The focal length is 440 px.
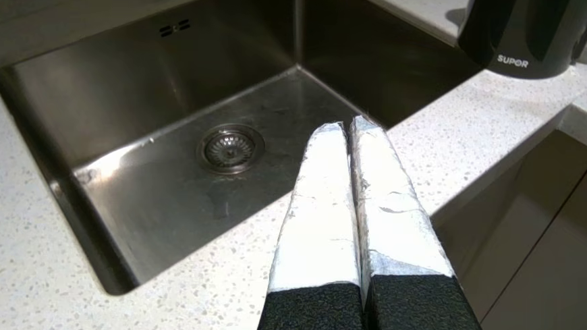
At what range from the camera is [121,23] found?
2.037 ft

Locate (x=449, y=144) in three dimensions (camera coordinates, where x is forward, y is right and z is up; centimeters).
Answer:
(44.0, 16.0, 2.1)

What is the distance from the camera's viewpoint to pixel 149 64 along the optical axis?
0.686m

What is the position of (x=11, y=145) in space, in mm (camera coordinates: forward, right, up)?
(450, -285, 20)

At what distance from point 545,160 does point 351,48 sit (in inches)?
14.15

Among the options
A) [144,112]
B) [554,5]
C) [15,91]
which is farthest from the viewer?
[144,112]

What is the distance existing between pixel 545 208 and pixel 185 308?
51.9 cm

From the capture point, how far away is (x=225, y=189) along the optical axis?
69.7cm

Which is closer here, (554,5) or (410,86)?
(554,5)

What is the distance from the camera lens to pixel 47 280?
0.349m

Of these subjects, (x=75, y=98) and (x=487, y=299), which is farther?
(x=487, y=299)

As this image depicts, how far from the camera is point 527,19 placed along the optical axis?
470 mm

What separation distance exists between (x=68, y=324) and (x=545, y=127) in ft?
1.612

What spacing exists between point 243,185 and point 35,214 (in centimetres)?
34.6

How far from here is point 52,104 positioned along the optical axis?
62.0cm

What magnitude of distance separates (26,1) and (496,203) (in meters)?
0.730

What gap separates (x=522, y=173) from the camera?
601 mm

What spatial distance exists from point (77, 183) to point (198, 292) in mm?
439

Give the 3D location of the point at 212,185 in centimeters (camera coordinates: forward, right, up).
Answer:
(70.1, -12.7, -3.2)

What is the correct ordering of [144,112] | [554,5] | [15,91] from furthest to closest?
1. [144,112]
2. [15,91]
3. [554,5]

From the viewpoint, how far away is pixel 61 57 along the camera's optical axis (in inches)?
23.29

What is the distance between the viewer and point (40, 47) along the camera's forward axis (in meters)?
0.578

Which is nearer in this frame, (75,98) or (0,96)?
(0,96)
